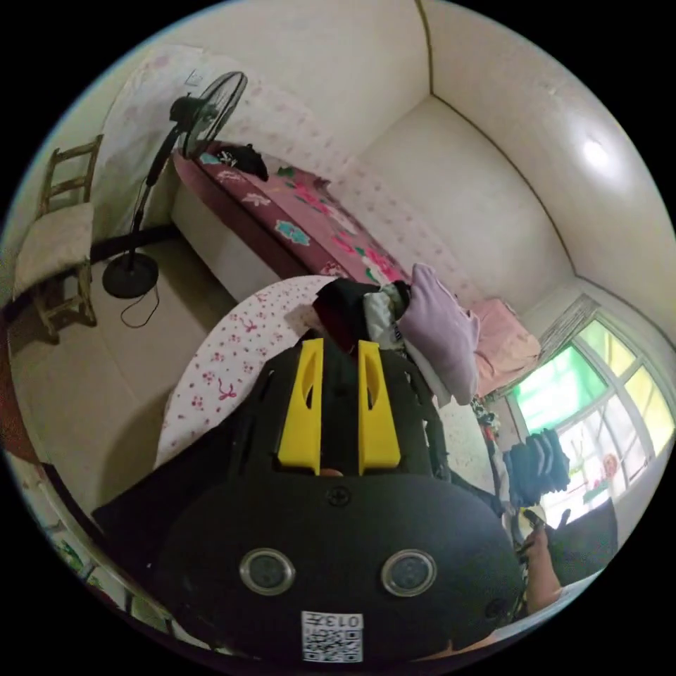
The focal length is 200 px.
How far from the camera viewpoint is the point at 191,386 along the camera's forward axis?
0.681ft

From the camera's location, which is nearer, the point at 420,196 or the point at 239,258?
the point at 239,258

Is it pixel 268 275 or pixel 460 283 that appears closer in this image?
pixel 268 275

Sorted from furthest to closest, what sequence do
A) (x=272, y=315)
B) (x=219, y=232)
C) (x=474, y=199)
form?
(x=474, y=199)
(x=219, y=232)
(x=272, y=315)

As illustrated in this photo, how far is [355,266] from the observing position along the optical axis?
3.667 ft

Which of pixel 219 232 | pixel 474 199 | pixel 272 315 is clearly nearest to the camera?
pixel 272 315

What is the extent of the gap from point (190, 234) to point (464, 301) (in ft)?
10.105

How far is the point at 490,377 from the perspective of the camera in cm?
172.7

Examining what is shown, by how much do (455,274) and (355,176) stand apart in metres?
1.898

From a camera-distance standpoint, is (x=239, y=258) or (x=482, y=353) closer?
(x=239, y=258)

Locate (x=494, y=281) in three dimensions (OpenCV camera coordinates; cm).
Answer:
(214.0, -86.8, 218.6)

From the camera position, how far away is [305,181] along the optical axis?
5.796 ft

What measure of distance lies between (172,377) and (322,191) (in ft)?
8.376

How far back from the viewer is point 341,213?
1958mm

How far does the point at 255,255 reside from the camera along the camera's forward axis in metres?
0.829

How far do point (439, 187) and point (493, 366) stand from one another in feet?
7.349

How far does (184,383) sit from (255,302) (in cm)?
20.7

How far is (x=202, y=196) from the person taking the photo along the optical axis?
0.721m

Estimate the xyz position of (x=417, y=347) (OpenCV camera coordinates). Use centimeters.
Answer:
(17.1, 0.8, 42.1)

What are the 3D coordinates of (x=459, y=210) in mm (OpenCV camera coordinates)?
(1503, -1685, 1910)

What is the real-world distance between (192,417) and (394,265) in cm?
237.8

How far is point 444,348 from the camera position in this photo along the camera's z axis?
400 mm

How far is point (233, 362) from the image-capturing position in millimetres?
268
